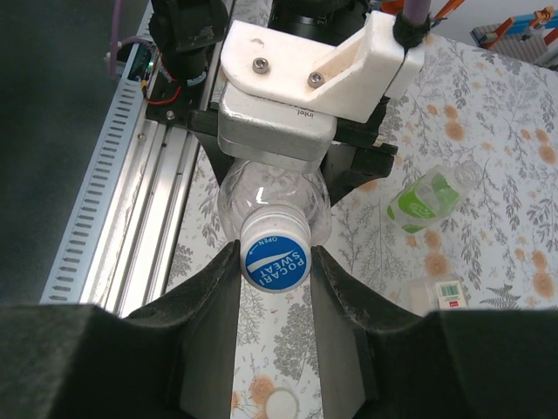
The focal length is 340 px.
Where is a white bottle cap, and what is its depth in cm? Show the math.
Position in the image: (275, 259)
Endpoints: (274, 204), (276, 291)
Size in the image = √((276 − 274)² + (291 − 204)²) = 87 px
Real size ≈ 3.7 cm
Distance from the camera = focal length × real size ÷ size in the image = 340 × 3.7 ÷ 87 = 14.5 cm
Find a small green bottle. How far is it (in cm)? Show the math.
Position in the image: (427, 201)
Endpoints: (397, 223), (477, 164)
Size in the image = √((477 − 397)² + (223 − 164)²) = 99 px
Real size ≈ 13.4 cm
Distance from the camera = focal length × real size ÷ size in the image = 340 × 13.4 ÷ 99 = 46.0 cm
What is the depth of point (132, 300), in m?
0.410
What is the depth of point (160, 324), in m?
0.064
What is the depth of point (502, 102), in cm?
67.6
